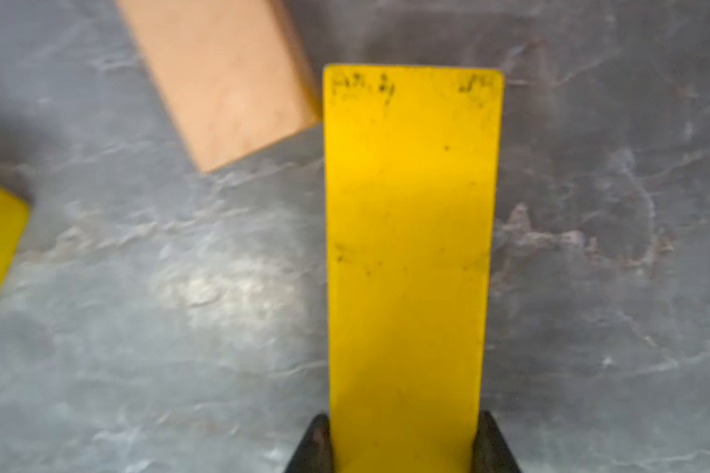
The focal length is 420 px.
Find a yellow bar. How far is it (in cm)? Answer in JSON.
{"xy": [435, 222], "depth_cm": 7.5}
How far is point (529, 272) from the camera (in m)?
0.098
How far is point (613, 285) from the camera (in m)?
0.098
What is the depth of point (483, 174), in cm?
7.4
